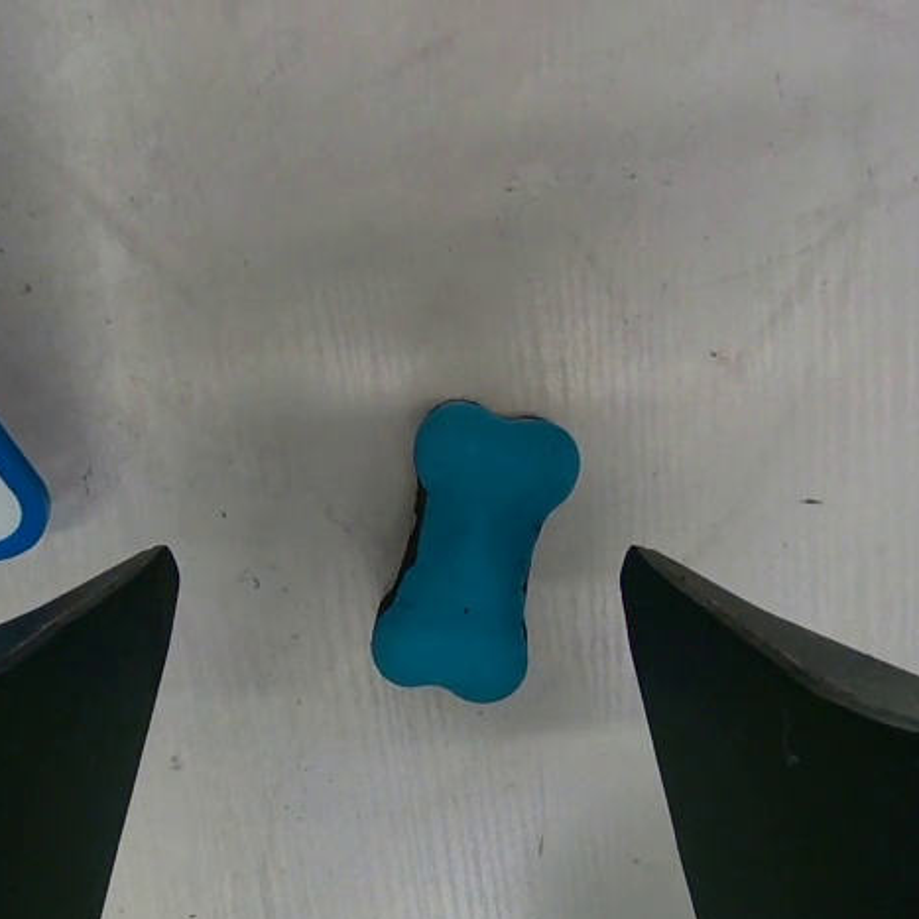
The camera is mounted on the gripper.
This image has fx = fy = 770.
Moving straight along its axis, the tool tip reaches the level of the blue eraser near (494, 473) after 0.04 meters.
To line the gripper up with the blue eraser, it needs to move 0.02 meters to the right.
